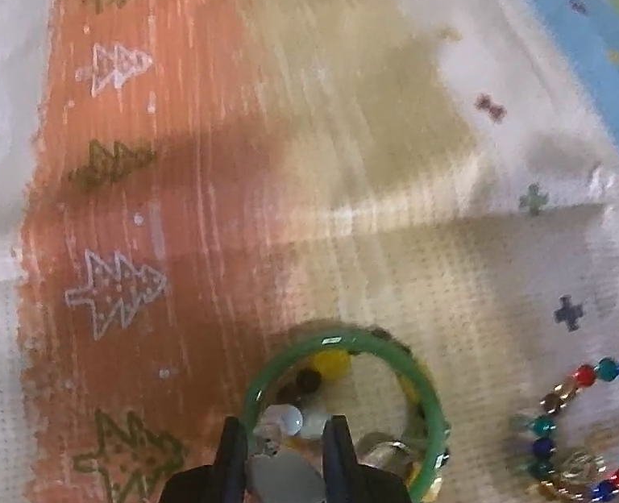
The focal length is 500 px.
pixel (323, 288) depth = 19.7cm.
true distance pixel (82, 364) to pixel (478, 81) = 24.1cm.
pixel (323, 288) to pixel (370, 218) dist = 3.8cm.
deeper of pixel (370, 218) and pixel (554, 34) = Pixel (554, 34).
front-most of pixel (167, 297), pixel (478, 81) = Pixel (167, 297).
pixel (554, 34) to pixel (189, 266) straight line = 28.3cm.
